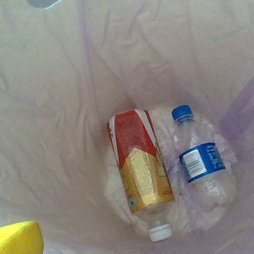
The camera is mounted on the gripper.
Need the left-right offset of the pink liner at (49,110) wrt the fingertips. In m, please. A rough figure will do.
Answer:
Left: 0.11 metres.
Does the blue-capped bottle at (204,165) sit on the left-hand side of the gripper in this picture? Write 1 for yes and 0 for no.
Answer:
0
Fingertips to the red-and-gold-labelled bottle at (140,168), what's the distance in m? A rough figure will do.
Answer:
0.25 metres.
